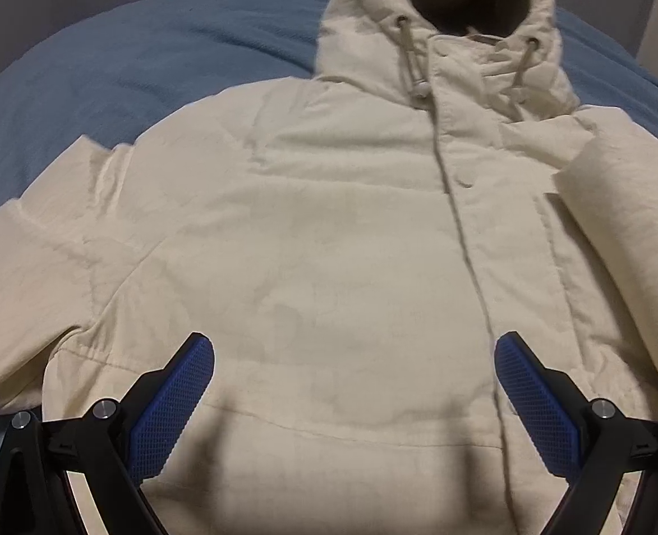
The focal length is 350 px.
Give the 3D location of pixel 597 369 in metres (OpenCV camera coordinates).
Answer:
(0.130, 0.053, 0.128)

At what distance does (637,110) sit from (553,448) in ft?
1.684

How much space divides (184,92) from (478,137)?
0.894 ft

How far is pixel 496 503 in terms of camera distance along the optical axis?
10.9cm

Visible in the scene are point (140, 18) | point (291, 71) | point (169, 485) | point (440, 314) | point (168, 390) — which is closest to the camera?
point (168, 390)

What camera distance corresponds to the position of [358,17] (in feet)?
0.813

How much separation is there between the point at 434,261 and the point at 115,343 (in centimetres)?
16.1

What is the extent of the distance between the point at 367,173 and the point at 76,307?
181mm

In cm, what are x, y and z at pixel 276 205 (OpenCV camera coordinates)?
(-3.0, -3.4, 19.1)

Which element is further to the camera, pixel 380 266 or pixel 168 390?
pixel 380 266

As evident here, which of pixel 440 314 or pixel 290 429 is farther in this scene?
pixel 440 314

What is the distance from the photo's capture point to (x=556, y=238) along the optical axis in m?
0.177

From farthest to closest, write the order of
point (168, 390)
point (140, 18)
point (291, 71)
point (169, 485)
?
point (140, 18)
point (291, 71)
point (169, 485)
point (168, 390)

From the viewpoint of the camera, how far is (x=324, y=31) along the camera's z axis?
265 millimetres

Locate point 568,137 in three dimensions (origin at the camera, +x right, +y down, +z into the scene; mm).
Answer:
(203, -108, 230)

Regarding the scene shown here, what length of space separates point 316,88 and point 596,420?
265mm

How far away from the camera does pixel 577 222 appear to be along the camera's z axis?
7.06 inches

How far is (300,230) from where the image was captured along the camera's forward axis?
0.599 ft

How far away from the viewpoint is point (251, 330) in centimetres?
14.8

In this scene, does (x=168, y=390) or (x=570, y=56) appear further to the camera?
(x=570, y=56)

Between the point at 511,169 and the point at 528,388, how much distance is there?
0.180 metres

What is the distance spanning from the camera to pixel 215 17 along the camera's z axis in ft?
1.379

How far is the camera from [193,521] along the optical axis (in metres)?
0.103
